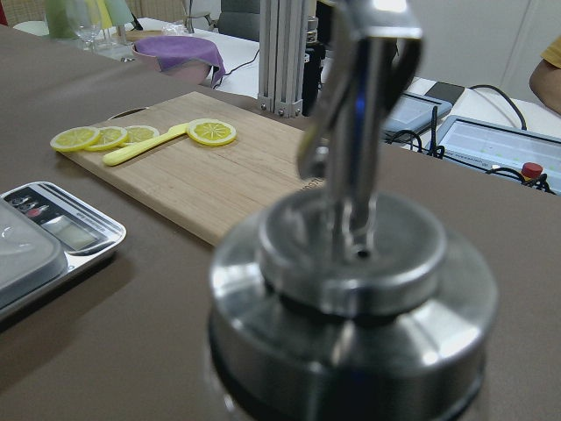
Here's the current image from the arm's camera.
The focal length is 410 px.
What's the camera's distance to the point at (411,28)? Answer in a sentence.
=> From where the picture was taken, the point at (411,28) is about 0.119 meters away.
does the point at (319,165) exceed 0.2 meters in distance from the camera
=> No.
is the point at (406,80) further away than 0.09 meters from cam
=> Yes.
Can you see whether the point at (526,196) or the point at (270,401) is farther from the camera? Answer in a sentence.
=> Of the point at (526,196) and the point at (270,401), the more remote from the camera is the point at (526,196).
So how far away from us is the point at (497,74) in this picture? Answer in a sentence.
=> Along the camera's viewing axis, the point at (497,74) is 2.100 meters out.
distance camera the point at (332,312)
Answer in a sentence.
=> Along the camera's viewing axis, the point at (332,312) is 0.144 meters out.
